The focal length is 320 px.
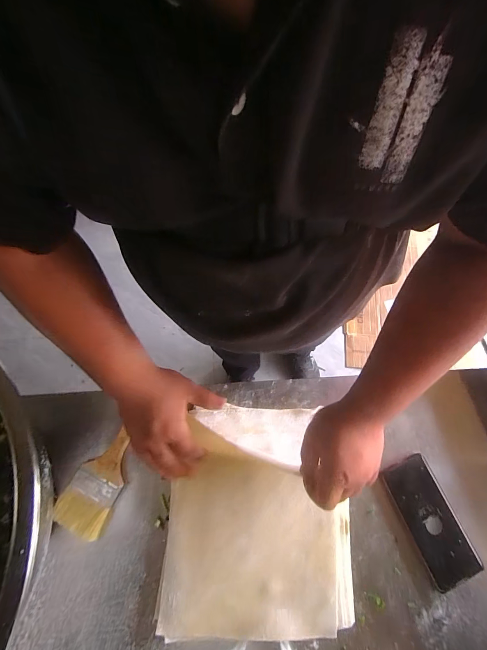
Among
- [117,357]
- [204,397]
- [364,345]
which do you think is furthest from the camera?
[364,345]

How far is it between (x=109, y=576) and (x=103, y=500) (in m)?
0.095

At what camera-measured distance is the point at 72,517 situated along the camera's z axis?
0.458m

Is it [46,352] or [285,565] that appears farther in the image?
[46,352]

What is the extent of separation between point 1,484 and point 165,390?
203 mm

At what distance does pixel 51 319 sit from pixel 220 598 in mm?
400

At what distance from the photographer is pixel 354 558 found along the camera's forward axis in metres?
0.425

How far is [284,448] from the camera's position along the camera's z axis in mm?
472

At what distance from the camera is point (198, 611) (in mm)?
406

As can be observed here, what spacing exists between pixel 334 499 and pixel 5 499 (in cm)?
36.5

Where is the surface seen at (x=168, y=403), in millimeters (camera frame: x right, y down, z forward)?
(-90, 98, 407)

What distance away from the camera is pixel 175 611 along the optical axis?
410 millimetres

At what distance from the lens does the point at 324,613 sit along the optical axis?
0.392 metres

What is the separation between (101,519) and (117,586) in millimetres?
87

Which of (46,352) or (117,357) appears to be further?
(46,352)

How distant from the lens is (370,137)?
0.556 feet

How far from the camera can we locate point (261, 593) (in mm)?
409

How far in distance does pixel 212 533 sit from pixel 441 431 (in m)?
0.370

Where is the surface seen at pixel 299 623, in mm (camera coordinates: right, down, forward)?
(72, 376, 391)

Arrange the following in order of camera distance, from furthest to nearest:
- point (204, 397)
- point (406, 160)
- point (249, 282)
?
point (204, 397)
point (249, 282)
point (406, 160)

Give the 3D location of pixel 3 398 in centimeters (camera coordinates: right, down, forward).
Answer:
(-26.0, 8.2, 38.0)

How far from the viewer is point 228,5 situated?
14.9 centimetres
